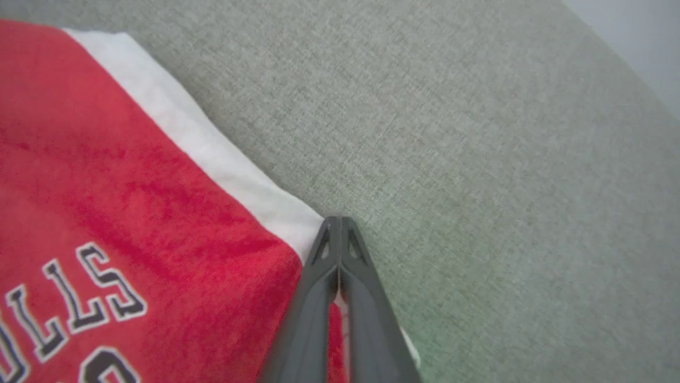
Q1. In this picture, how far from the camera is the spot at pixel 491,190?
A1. Somewhere near 12.5 centimetres.

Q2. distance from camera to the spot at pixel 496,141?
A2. Around 13.1 centimetres.

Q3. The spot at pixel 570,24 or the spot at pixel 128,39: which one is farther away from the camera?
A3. The spot at pixel 570,24 lies farther out.

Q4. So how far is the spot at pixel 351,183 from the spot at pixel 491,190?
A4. Looks like 7.0 centimetres.

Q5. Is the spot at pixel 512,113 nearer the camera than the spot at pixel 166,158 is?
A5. Nope

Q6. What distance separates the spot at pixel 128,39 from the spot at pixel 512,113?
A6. Best guess: 17.6 centimetres.

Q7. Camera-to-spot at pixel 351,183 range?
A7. Maybe 11.1 centimetres.

